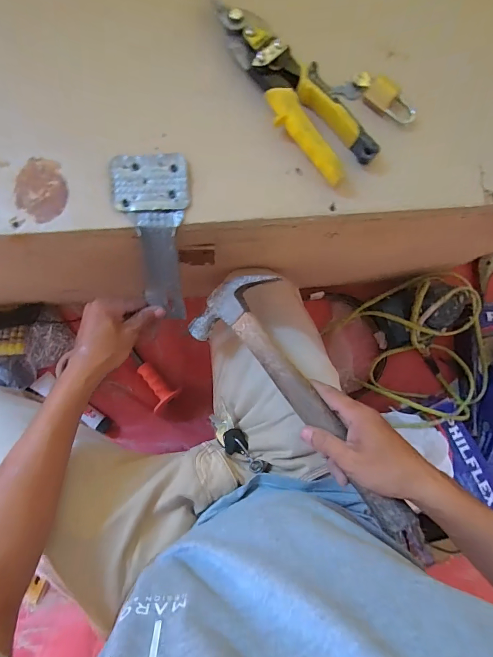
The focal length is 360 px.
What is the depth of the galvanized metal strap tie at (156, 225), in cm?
40.1
